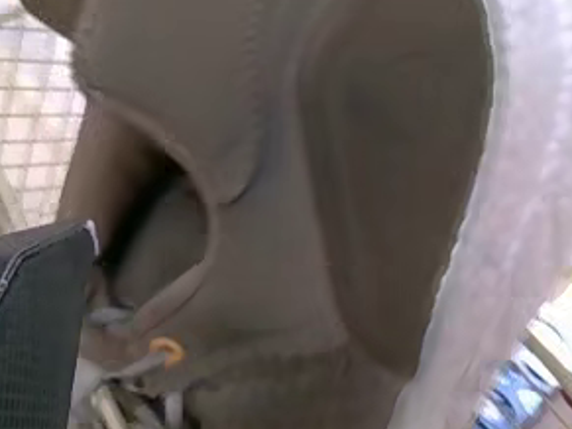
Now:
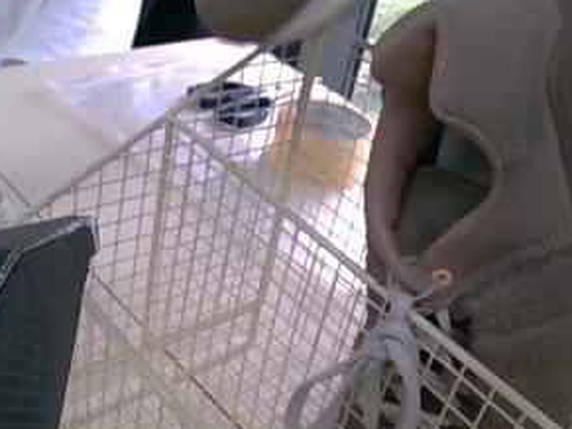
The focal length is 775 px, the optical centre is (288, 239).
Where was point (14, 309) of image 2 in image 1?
on the gripper
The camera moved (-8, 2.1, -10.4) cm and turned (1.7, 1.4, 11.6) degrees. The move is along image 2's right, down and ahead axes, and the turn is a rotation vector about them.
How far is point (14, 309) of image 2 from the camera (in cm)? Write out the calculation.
In image 1: it moves with the camera, so can't triangulate
Estimated depth ≈ 7.4 cm
